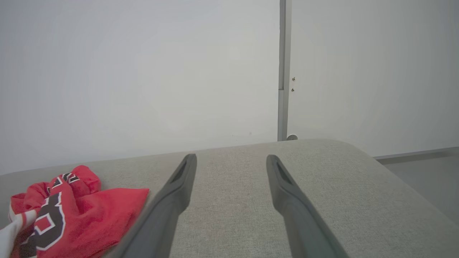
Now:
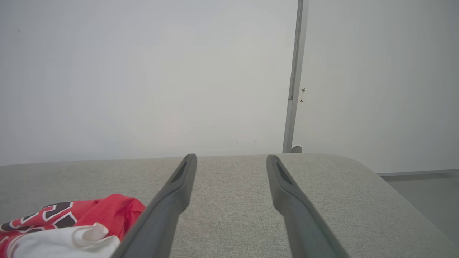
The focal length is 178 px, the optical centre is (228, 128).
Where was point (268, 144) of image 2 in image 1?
[263, 133]
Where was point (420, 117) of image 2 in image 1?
[412, 98]
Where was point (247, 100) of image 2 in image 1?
[238, 92]
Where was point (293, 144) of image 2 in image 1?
[288, 133]
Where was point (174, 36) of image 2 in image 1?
[162, 35]
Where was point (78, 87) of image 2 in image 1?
[74, 92]
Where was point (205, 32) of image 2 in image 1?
[192, 28]
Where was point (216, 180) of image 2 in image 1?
[210, 169]
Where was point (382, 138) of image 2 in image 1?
[375, 121]
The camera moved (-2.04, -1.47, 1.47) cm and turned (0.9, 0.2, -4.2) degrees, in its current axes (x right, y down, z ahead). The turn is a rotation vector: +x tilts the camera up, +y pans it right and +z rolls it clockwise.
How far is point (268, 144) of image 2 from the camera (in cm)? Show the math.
Same point in image 1: (263, 133)
Lens distortion: small
Without the rotation = (263, 133) rotated by (-0.9, -0.2, 4.2) degrees = (262, 138)
Shift in x = 262 - 268 = -6 px, too small to triangulate
Depth by eye ≈ 62.8 cm
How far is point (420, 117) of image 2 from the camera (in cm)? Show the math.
Same point in image 1: (412, 98)
Lens distortion: too large to triangulate
Depth by eye ≈ 67.1 cm
